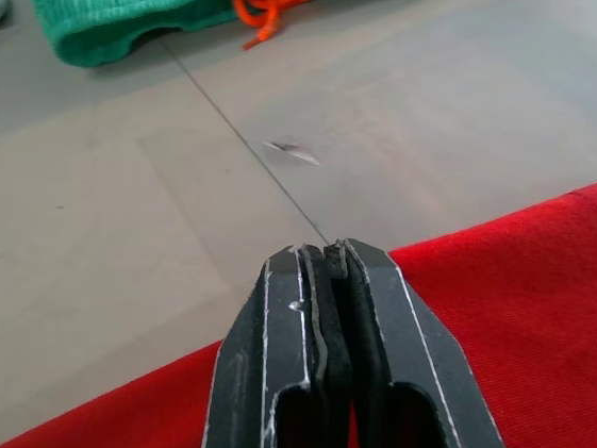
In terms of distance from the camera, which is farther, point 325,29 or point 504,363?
point 325,29

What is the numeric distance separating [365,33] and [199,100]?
95 mm

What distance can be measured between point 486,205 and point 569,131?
0.057m

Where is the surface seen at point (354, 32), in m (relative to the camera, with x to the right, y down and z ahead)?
(0.030, -0.102, 0.218)

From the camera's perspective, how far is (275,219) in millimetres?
157

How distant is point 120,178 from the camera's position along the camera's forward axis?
17.3 cm

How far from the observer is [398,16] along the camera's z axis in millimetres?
222

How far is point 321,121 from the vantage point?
183 mm

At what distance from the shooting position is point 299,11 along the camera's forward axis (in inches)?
9.11

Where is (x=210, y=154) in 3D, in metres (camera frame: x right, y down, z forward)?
(-0.039, -0.030, 0.178)

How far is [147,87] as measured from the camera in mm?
207

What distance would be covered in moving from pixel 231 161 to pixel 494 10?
0.165 meters

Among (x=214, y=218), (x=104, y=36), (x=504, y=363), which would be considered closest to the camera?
(x=504, y=363)

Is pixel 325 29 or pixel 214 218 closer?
pixel 214 218

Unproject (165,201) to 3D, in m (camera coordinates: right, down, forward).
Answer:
(-0.053, -0.009, 0.165)

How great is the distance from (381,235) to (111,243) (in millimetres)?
99

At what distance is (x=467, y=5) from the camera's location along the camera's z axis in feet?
0.729

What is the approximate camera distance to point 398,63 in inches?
7.93

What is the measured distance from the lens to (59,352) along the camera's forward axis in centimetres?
12.6

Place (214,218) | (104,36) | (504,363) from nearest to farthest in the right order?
(504,363) < (214,218) < (104,36)

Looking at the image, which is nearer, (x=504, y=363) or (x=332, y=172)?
(x=504, y=363)

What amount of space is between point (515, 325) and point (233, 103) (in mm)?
149

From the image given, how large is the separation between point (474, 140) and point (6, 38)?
0.275 m
